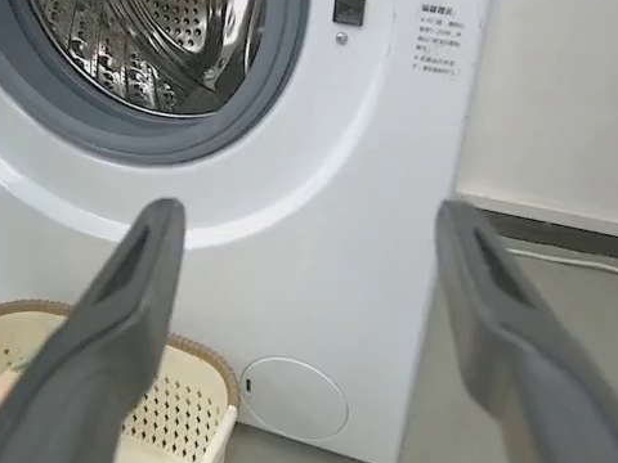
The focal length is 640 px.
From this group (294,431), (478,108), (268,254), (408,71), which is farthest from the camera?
(478,108)

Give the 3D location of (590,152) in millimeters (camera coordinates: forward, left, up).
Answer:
(973, -431, 123)

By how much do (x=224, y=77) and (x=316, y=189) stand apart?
16.99 inches

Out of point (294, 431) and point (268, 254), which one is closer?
point (268, 254)

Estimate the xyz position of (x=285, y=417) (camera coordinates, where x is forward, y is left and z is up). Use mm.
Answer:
(671, 25, -191)

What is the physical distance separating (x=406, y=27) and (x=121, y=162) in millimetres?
302

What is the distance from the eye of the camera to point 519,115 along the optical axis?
976 mm

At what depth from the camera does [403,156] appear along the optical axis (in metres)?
0.474

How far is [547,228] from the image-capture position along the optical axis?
1.058 m

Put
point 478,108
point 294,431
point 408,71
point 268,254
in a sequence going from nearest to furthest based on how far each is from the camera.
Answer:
point 408,71 < point 268,254 < point 294,431 < point 478,108

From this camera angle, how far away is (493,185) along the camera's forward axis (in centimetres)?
104.9

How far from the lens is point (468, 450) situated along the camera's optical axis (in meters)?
0.732

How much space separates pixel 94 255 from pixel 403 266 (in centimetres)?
30.9

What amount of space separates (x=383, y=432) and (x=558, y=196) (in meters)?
0.567

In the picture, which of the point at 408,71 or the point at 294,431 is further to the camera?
the point at 294,431

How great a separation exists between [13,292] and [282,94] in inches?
15.95

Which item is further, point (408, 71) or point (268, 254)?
point (268, 254)

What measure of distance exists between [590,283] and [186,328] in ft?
2.198

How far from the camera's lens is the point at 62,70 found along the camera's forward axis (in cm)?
62.4

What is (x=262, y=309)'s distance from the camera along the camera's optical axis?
1.965 feet

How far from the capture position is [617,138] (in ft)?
3.118

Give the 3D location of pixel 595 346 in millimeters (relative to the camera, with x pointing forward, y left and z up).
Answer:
(887, -392, -156)

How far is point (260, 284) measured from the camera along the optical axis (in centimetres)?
58.4
